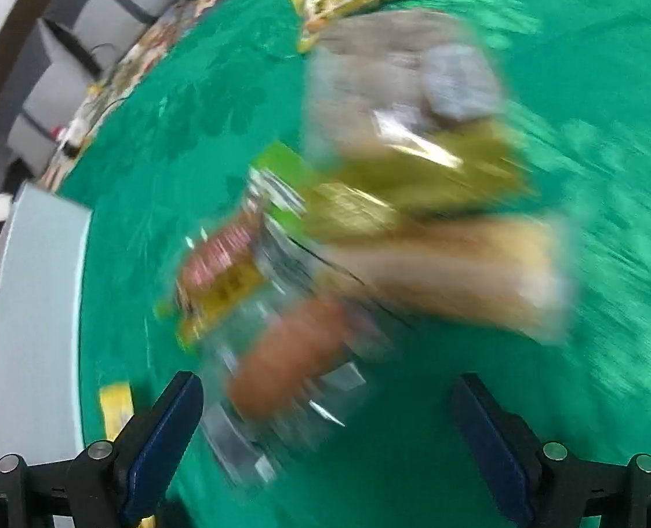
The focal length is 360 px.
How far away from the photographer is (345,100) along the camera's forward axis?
0.325 feet

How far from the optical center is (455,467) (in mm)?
101

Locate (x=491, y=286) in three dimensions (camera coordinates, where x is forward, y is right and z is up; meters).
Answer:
(0.104, 0.052, -0.007)

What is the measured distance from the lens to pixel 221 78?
0.266 metres

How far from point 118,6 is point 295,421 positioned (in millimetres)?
1238

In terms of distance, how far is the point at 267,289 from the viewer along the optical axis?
15.0 centimetres

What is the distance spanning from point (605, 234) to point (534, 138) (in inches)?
1.85

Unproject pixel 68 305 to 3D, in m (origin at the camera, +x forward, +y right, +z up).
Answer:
(0.300, -0.267, -0.040)

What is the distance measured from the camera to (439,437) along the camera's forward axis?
0.108 m

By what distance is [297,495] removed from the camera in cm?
12.8

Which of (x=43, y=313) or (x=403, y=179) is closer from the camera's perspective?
(x=403, y=179)

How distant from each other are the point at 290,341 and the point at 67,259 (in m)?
0.326

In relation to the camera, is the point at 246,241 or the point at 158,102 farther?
the point at 158,102

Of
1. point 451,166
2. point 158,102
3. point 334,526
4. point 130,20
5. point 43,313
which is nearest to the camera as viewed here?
point 451,166

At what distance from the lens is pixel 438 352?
117mm

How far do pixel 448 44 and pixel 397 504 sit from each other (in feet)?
0.522

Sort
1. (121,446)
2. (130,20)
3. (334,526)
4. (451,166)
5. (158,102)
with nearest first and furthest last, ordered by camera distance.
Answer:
1. (121,446)
2. (451,166)
3. (334,526)
4. (158,102)
5. (130,20)

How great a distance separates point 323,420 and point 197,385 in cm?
5.5

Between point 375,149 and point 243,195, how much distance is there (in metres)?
0.118

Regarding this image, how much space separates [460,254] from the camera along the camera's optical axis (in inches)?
4.35

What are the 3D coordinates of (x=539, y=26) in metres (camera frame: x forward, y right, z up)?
(0.125, 0.106, 0.120)

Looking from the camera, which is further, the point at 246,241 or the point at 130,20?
the point at 130,20

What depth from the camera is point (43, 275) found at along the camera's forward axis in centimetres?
28.4
